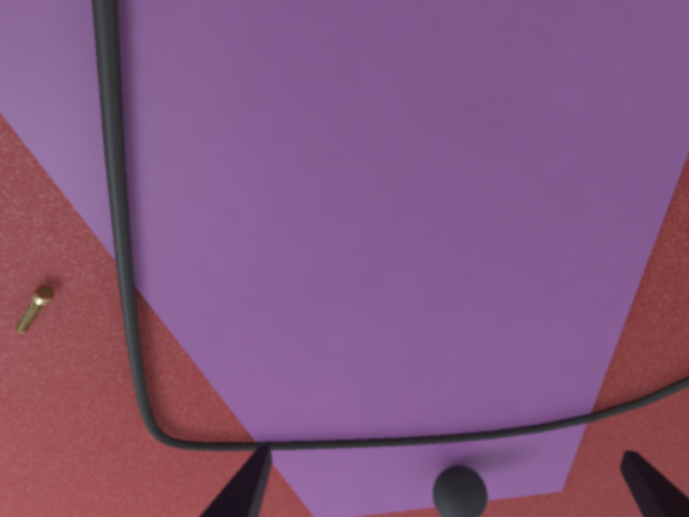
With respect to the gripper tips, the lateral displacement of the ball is 3.8 cm to the right.
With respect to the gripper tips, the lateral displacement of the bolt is 16.9 cm to the left.
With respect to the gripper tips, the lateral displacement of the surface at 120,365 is 15.7 cm to the left.
